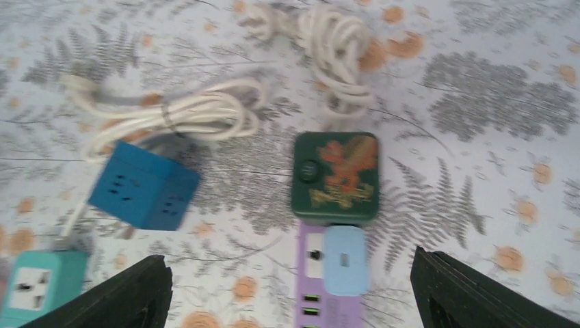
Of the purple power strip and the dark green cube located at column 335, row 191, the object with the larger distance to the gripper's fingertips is the purple power strip.
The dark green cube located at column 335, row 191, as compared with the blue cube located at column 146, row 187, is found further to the right in the image.
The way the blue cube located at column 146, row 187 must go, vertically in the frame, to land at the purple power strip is down.
